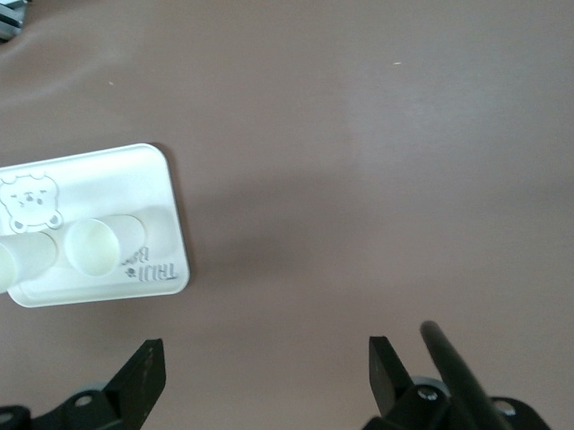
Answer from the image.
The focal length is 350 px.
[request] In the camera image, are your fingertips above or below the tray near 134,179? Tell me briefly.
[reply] The fingertips appear below the tray near 134,179 in the camera image.
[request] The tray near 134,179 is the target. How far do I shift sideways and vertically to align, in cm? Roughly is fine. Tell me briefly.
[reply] Approximately 21 cm left and 7 cm up.
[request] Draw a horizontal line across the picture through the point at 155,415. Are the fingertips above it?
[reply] Yes.
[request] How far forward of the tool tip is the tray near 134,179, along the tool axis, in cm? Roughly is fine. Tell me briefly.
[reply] 34 cm from the fingertips.
